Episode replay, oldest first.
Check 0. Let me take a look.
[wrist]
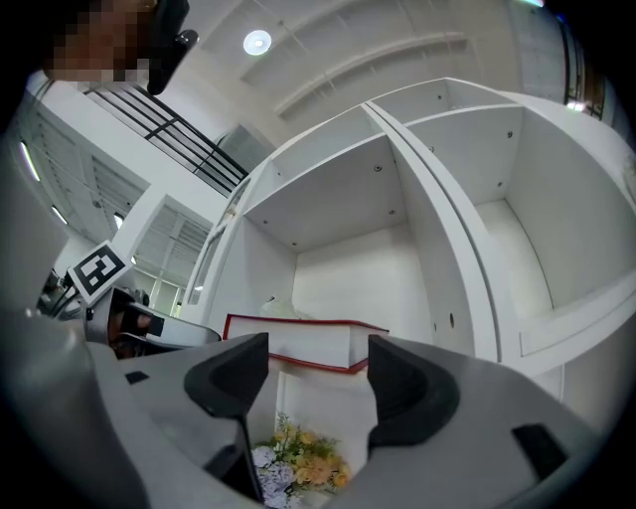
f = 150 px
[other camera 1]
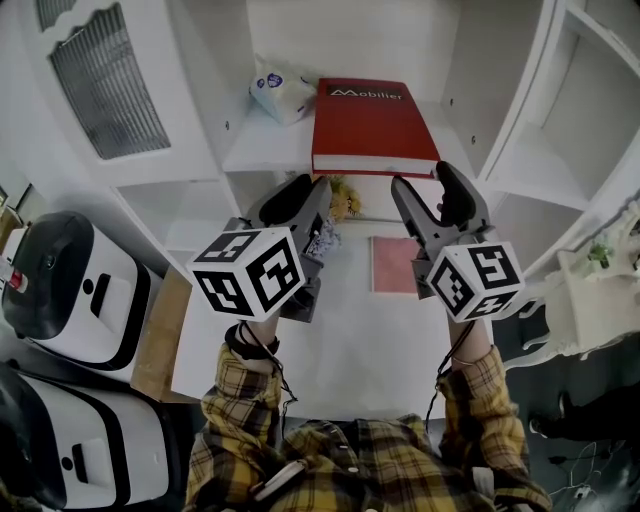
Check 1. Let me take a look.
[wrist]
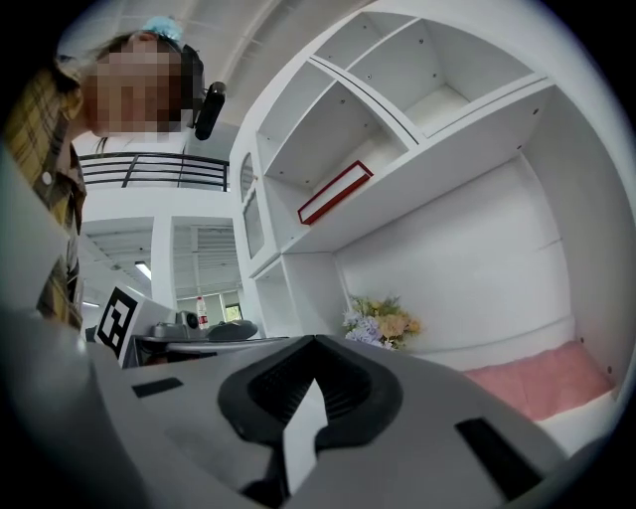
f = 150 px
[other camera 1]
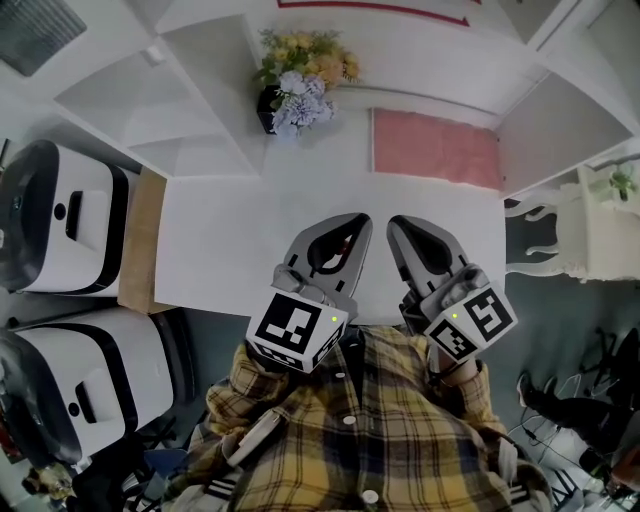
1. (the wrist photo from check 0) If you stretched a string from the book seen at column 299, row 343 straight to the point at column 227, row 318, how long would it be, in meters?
0.114 m.
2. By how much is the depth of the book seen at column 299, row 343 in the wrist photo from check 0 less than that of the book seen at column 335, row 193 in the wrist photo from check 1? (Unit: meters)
0.146 m.
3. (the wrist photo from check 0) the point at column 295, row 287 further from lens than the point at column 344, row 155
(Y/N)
Y.
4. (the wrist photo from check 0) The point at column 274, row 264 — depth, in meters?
0.448 m.
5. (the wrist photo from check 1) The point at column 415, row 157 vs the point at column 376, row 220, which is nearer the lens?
The point at column 415, row 157.
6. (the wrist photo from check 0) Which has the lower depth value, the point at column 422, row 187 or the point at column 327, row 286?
The point at column 422, row 187.
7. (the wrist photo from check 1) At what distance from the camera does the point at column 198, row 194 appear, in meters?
1.519 m.
